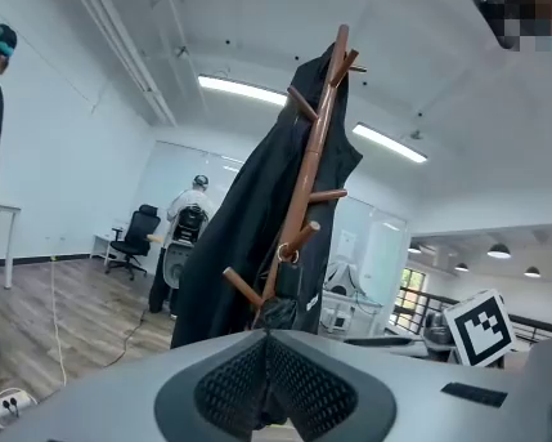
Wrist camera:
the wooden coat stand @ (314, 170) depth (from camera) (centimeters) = 37.1
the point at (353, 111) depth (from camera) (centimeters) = 325.0
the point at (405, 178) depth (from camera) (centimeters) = 411.7
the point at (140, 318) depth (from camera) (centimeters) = 155.5
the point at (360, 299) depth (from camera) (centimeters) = 199.0
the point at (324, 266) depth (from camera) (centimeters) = 42.1
